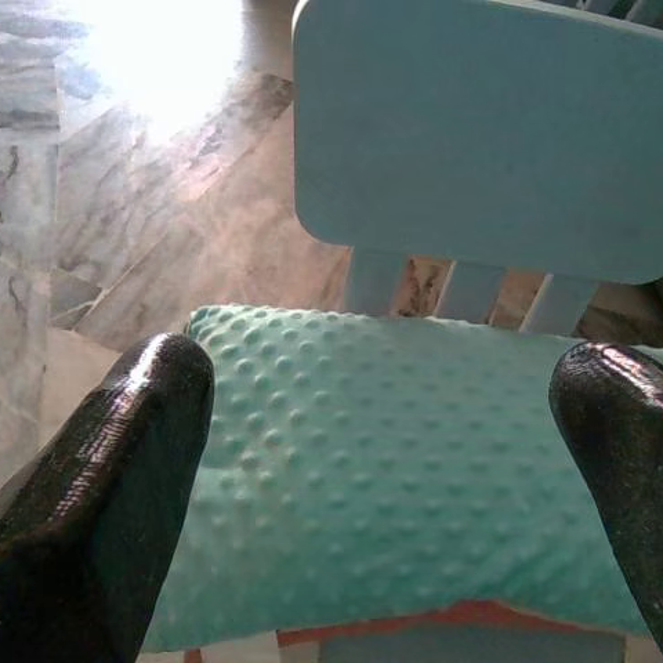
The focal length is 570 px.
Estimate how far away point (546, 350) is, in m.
0.44
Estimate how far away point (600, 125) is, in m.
0.41
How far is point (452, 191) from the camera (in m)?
0.43
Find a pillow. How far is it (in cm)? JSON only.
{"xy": [386, 484], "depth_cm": 34.4}
